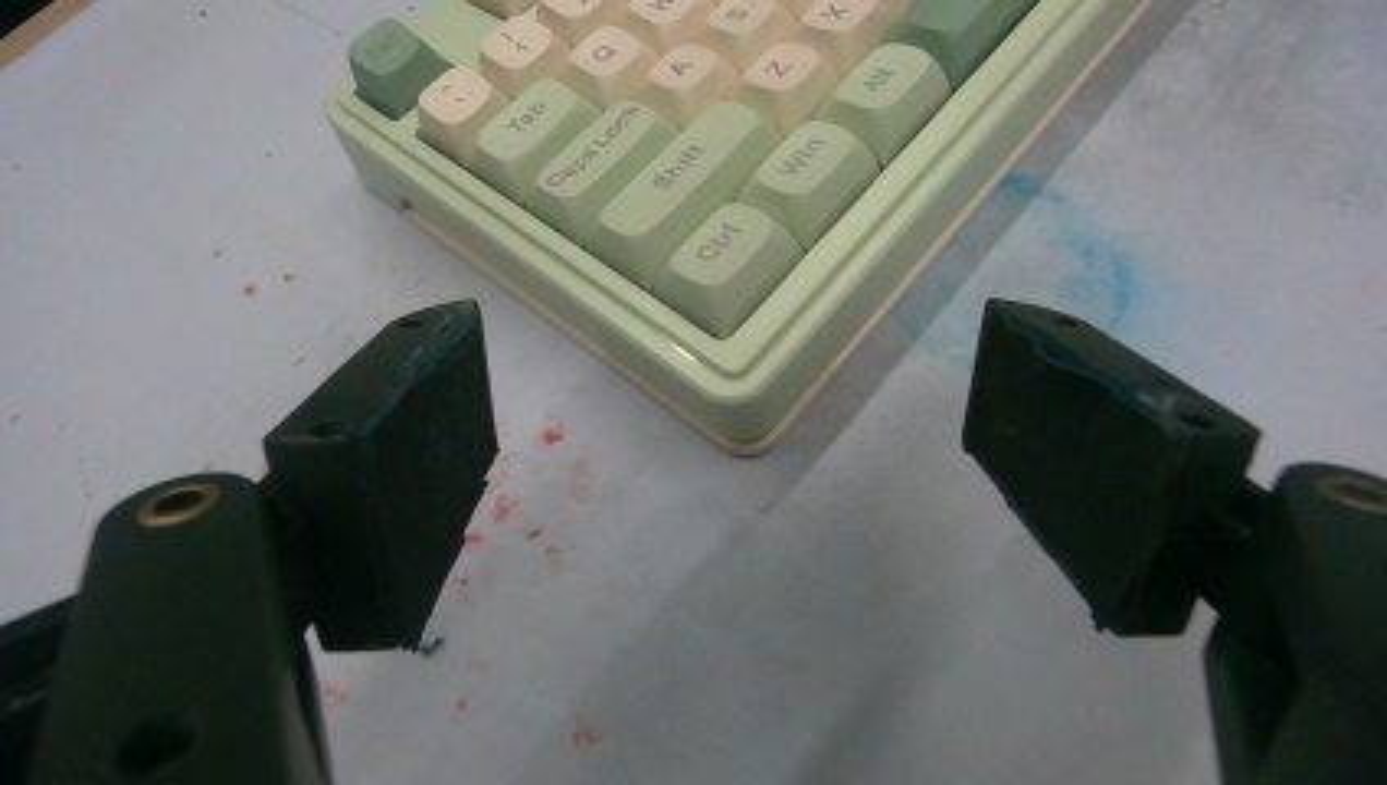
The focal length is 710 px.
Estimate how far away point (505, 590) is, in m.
0.135
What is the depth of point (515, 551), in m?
0.138
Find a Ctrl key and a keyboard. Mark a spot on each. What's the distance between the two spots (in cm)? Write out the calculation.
Ctrl key: pixel (734, 260), depth: about 12.2 cm
Keyboard: pixel (704, 168), depth: about 13.3 cm
Difference in the image plane: about 2.0 cm
Depth difference = 13.3 - 12.2 = 1.1 cm
Total distance = sqrt(difference in the image plane^2 + depth difference^2) = sqrt(2.0^2 + 1.1^2) = 2.3 cm
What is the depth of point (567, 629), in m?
0.128
